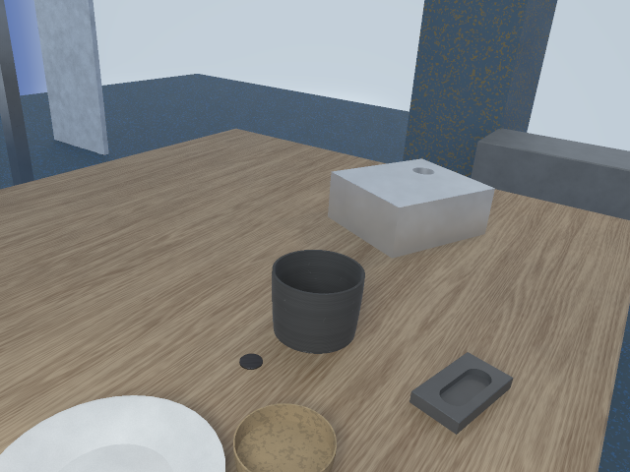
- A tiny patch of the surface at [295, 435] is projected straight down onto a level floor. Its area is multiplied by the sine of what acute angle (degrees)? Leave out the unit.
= 90
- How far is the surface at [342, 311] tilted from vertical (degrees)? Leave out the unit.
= 2
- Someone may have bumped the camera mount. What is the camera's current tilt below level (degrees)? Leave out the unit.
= 25
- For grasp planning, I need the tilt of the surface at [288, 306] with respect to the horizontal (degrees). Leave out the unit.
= 88
